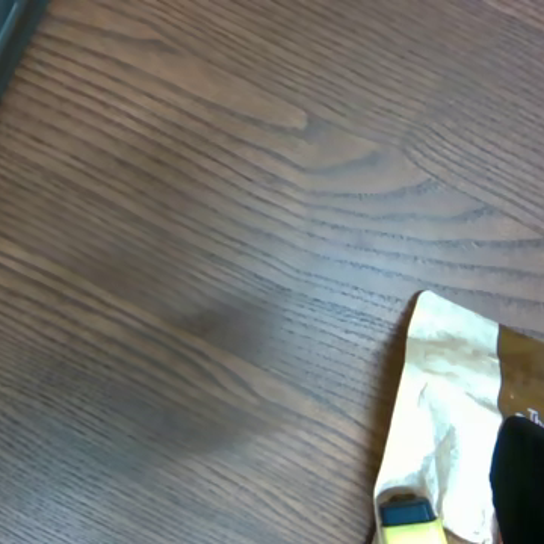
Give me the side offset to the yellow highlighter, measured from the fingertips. 83 millimeters to the right
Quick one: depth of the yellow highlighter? ~211 millimeters
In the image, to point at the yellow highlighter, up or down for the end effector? down
